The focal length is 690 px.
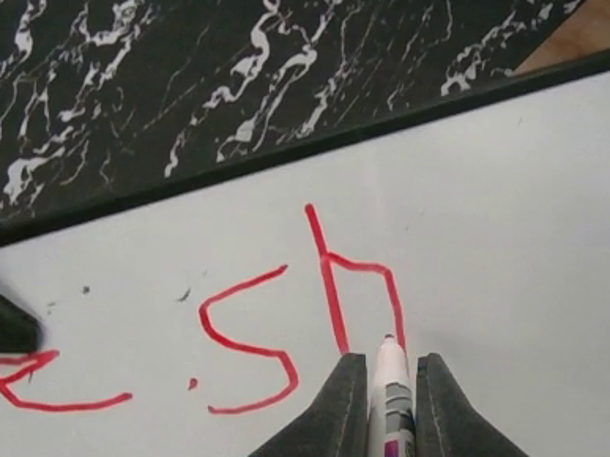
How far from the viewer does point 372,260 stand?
0.716 ft

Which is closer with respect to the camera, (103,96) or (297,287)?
(297,287)

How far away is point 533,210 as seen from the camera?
8.19 inches

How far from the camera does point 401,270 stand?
218 millimetres

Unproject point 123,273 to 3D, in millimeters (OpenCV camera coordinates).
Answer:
(-57, 15, 228)

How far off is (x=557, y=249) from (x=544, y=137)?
1.44 inches

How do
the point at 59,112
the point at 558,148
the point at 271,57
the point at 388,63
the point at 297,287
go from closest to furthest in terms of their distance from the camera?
the point at 558,148, the point at 297,287, the point at 388,63, the point at 271,57, the point at 59,112

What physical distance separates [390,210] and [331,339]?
0.161ft

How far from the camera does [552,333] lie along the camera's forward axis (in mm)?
220

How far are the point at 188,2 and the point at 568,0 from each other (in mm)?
311

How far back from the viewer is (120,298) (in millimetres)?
231

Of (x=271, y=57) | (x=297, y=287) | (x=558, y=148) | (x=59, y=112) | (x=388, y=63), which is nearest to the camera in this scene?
(x=558, y=148)

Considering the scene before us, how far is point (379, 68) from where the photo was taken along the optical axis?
521 millimetres

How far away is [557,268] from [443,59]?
0.326m

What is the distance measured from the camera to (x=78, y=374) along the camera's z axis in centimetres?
24.3

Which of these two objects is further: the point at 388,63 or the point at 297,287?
the point at 388,63

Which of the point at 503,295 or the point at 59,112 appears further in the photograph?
the point at 59,112

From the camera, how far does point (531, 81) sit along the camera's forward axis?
0.641 feet

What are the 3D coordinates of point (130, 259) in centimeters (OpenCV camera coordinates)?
(-5.4, 1.0, 22.6)

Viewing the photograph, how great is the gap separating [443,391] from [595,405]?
0.466ft

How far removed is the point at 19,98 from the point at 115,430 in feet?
1.441

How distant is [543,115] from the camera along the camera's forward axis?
0.199m

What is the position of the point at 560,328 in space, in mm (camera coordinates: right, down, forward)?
(86, 33, 219)
